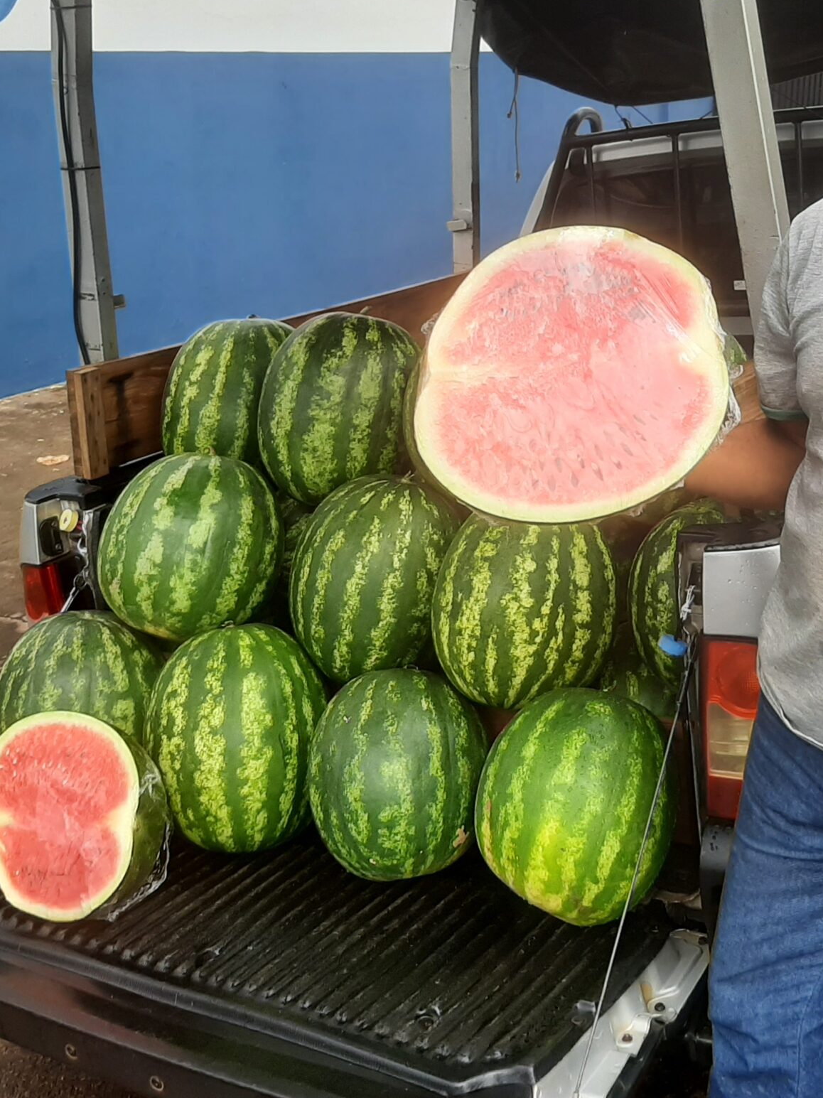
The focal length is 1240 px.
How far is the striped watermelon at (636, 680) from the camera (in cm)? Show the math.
Edge pixels: (602, 669), (675, 707)
Physical size ~ 17.7 cm
Apparent size = sqrt((675 - 602)**2 + (707 - 669)**2) = 82 px
Distance = focal length * physical size / apparent size = 1240 * 17.7 / 82 = 267.7 cm
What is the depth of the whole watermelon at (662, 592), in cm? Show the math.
Edge pixels: (706, 499), (654, 672)
Physical size ~ 38.4 cm
Apparent size = sqrt((706 - 654)**2 + (672 - 499)**2) = 181 px
Distance = focal length * physical size / apparent size = 1240 * 38.4 / 181 = 263.1 cm
